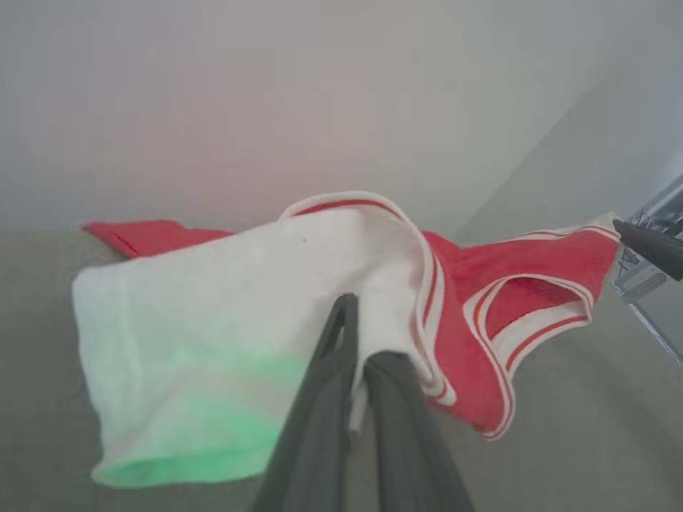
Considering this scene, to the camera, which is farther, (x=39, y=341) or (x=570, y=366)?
(x=570, y=366)

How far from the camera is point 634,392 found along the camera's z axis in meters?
0.40

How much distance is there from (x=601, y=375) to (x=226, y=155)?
50.2 centimetres

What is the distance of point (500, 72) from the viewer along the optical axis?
429 mm

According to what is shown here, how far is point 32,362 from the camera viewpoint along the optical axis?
17.7cm

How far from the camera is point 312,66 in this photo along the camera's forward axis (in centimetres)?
33.6

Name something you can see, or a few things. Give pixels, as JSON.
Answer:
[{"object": "garment", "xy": [494, 298]}]

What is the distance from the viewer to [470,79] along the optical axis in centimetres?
42.0

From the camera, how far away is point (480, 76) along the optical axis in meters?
0.42

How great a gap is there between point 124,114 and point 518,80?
1.536 ft

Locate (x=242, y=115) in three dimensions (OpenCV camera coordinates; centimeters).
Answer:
(-9.7, -13.9, 34.5)

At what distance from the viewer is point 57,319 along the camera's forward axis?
198mm

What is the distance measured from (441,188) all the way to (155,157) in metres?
0.40

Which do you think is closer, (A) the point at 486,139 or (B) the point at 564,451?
(B) the point at 564,451

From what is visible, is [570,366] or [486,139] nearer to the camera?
[570,366]

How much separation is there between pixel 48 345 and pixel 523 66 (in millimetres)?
554

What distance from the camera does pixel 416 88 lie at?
0.40 metres

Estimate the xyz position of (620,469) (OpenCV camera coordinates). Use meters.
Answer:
(0.255, 0.197, 0.296)
